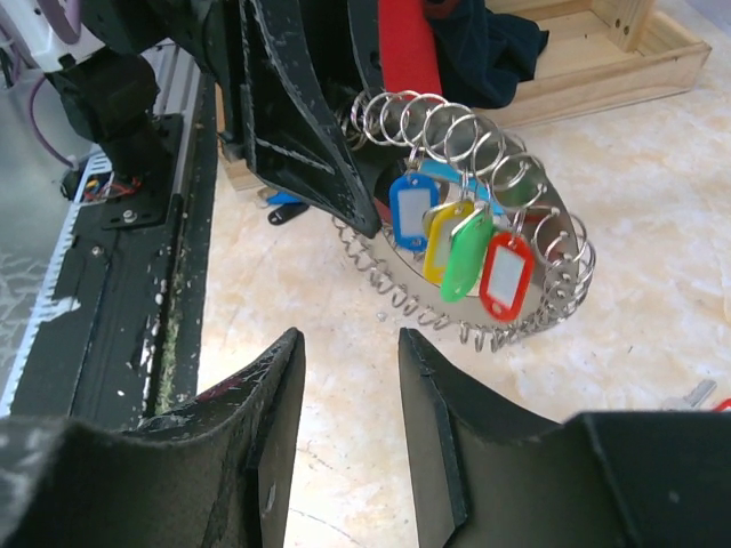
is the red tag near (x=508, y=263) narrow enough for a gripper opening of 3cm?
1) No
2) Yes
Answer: 2
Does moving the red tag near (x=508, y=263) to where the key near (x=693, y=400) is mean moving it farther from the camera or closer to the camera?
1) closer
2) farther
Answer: 2
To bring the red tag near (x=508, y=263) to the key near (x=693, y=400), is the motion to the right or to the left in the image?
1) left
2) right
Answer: 2
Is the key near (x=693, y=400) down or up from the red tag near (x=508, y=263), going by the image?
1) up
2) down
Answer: 2
